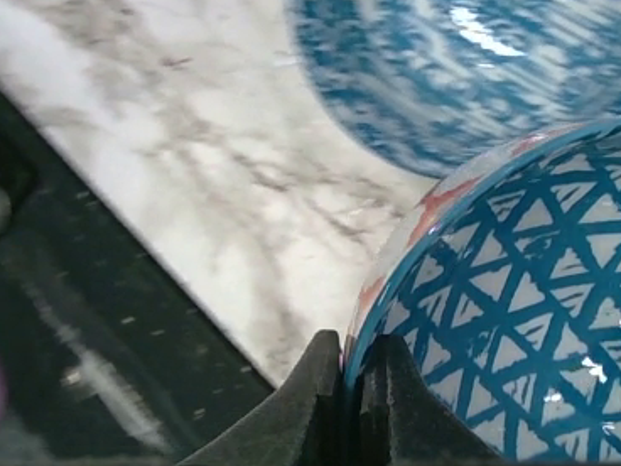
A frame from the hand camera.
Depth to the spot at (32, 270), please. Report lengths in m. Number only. 0.368
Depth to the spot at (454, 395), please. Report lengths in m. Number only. 0.171
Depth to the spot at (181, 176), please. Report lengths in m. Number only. 0.331
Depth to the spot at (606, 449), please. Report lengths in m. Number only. 0.176
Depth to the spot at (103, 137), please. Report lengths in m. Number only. 0.348
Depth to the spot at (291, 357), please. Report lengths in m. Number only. 0.312
